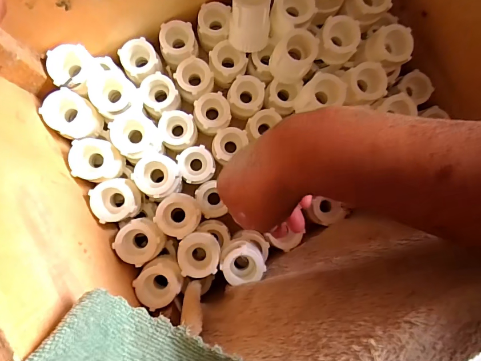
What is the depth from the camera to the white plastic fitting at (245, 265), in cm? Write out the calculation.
Opposite edges: (219, 267), (266, 267)
Real span parallel to the image plane ≈ 4.4 cm
Apparent span = 266 - 219 = 47 px
Focal length ≈ 350 px
Distance = focal length · real span / apparent span = 350 · 4.4 / 47 = 32.8 cm
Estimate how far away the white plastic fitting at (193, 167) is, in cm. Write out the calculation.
Opposite edges: (189, 147), (204, 182)
Real span parallel to the image plane ≈ 4.0 cm
Apparent span = √((204 - 189)² + (182 - 147)²) = 38 px
Distance = focal length · real span / apparent span = 350 · 4.0 / 38 = 36.8 cm
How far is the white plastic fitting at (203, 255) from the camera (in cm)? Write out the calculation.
Opposite edges: (198, 231), (198, 278)
Real span parallel to the image plane ≈ 4.2 cm
Apparent span = 278 - 231 = 47 px
Distance = focal length · real span / apparent span = 350 · 4.2 / 47 = 31.3 cm
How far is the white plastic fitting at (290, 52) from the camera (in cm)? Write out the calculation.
Opposite edges: (307, 30), (279, 81)
Real span parallel to the image plane ≈ 5.8 cm
Apparent span = √((307 - 279)² + (81 - 30)²) = 58 px
Distance = focal length · real span / apparent span = 350 · 5.8 / 58 = 35.0 cm
